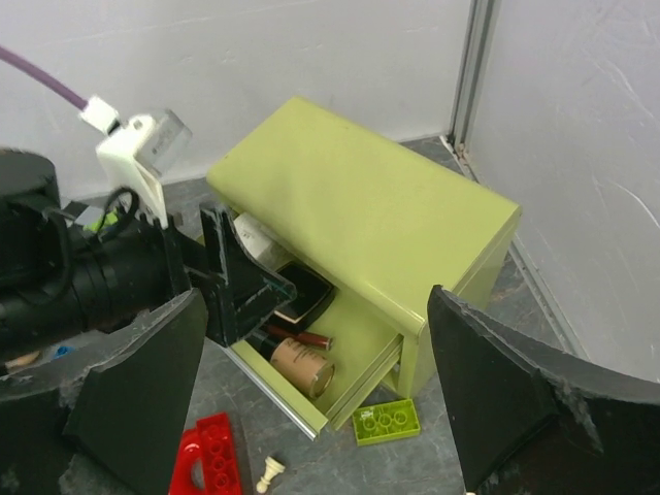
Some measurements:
Measured from the camera, the spot at 458,421 is 12 cm away.
The spot at 402,93 sits 72 cm from the camera.
The distance from the spot at 335,335 to the spot at 401,286 is 12 cm.
Of the pair the spot at 609,327 and the spot at 659,183, the one farther out is the spot at 609,327.
The distance separating the spot at 119,423 and the spot at 402,93 is roughly 71 cm.
